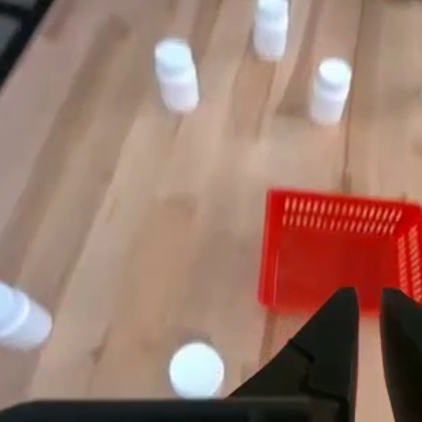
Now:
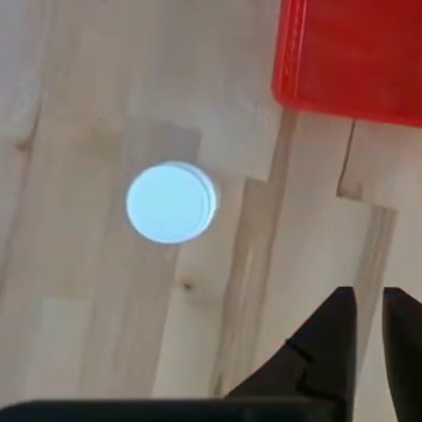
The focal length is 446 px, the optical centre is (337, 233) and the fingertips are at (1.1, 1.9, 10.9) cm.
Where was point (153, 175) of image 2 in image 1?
[187, 351]
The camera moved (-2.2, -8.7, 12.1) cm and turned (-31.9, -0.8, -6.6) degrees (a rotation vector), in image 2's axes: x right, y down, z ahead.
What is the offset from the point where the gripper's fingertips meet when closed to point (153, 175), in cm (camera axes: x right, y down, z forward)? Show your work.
Match in image 1: (187, 351)
Lens distortion: small
Corrected for the turn = (187, 351) rotated by (31.9, 0.8, 6.6) degrees = (193, 78)
Shift in y = 78 - 175 = -97 px
Pixels from centre = 78 - 233 = -155 px
Depth = (focal length * move down - pixels from centre * move ahead) / shift = (446 * (-8.7) - (-155) * 12.1) / (-97) = (-3880.2 - (-1875.5)) / (-97) = -2004.7 / (-97) = 20.7 cm
Right of the camera = (x - centre x) * depth / focal length = (153 - 337) * 20.7 / 446 = -8.5 cm
Down from the camera = (y - centre y) * depth / focal length = (175 - 233) * 20.7 / 446 = -2.7 cm
Offset = (right, down, depth) - fingertips = (-8.5, -2.7, 20.7) - (1.1, 1.9, 10.9) = (-9.6, -4.6, 9.8) cm
If I closed now, would that point be between the fingertips? no
